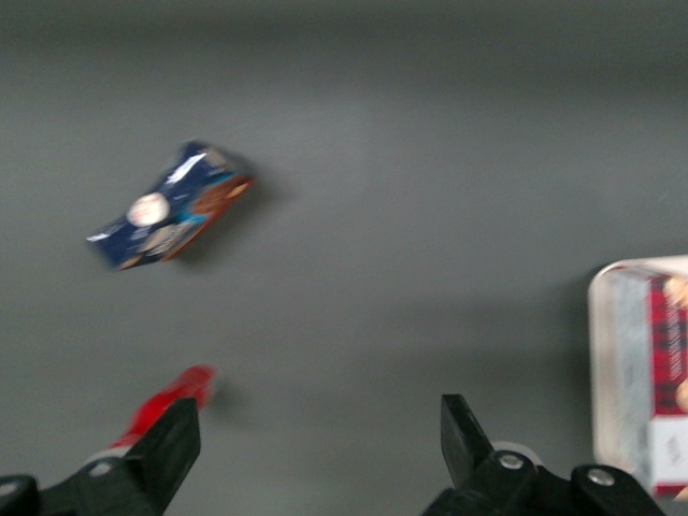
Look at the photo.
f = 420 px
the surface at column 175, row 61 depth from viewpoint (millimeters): 509
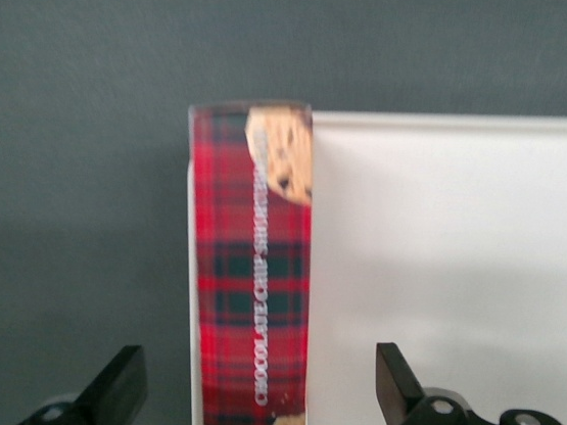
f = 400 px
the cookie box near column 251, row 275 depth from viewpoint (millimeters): 141
